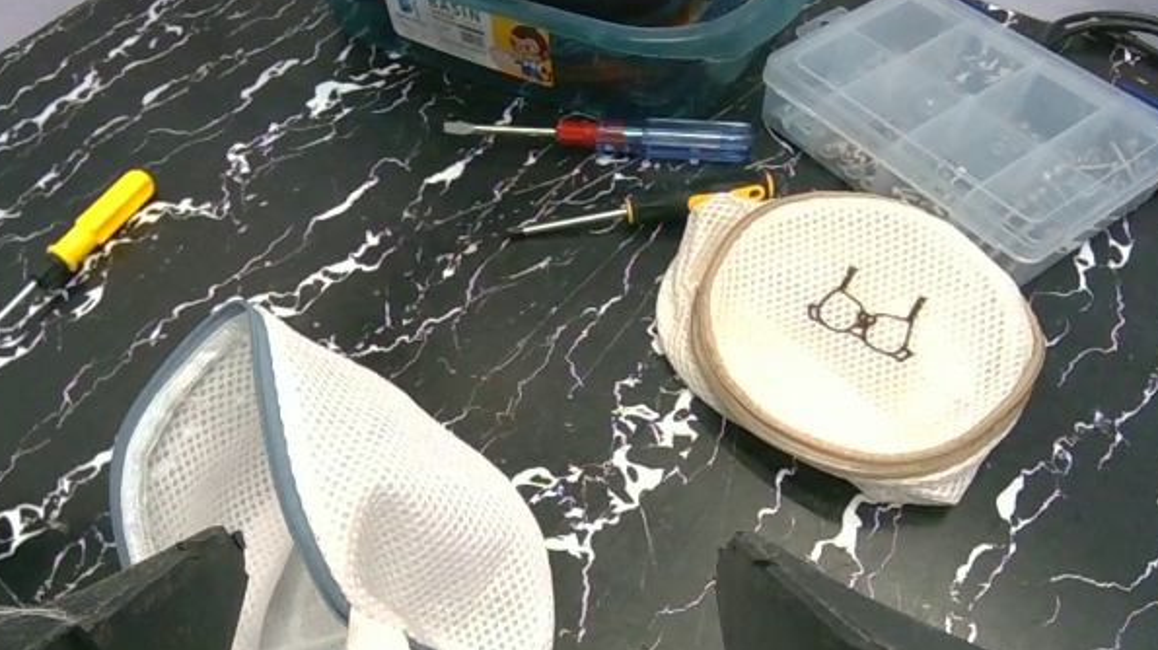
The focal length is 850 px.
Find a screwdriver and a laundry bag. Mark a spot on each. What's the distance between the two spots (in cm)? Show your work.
Screwdriver: at (131, 191), depth ≈ 53.3 cm
Laundry bag: at (847, 327), depth ≈ 42.8 cm
Gap across the image ≈ 42.6 cm
Depth gap = 53.3 - 42.8 = 10.5 cm
Straight-line distance = √(gap across the image² + depth gap²) = √(42.6² + 10.5²) = 43.9 cm
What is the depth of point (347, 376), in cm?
33.2
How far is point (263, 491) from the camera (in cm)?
36.1
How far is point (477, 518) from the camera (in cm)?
32.7
